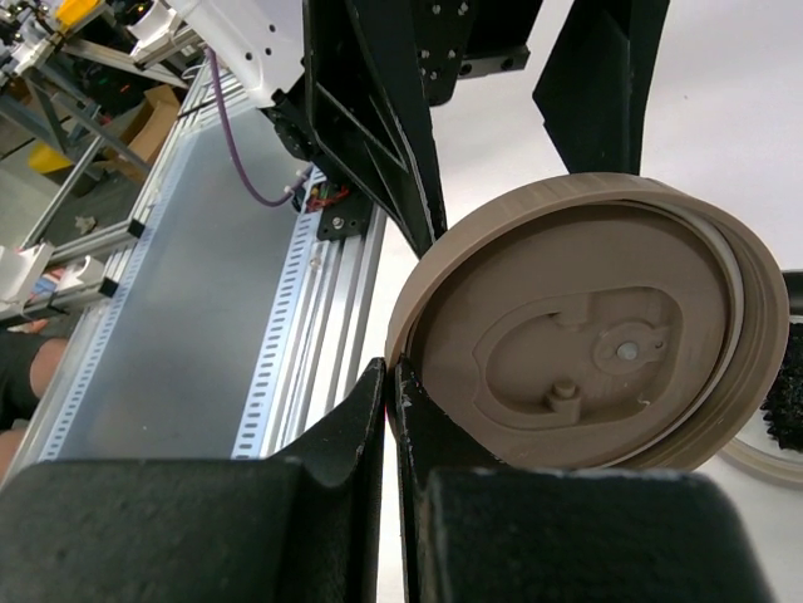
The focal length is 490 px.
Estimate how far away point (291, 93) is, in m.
0.488
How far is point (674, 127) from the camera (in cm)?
41.8
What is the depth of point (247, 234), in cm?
68.4
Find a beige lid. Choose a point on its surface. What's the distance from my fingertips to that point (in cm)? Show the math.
Where the fingertips would meet: at (389, 372), depth ~ 14.9 cm
Beige lid: at (597, 320), depth ~ 15.2 cm
Ahead = object depth - fingertip depth = 15.2 - 14.9 = 0.3 cm
Right of the fingertips ~ 6.5 cm
Down from the fingertips ~ -1.5 cm
Distance = sqrt(ahead**2 + right**2 + down**2) = sqrt(0.3**2 + 6.5**2 + (-1.5)**2) = 6.7 cm
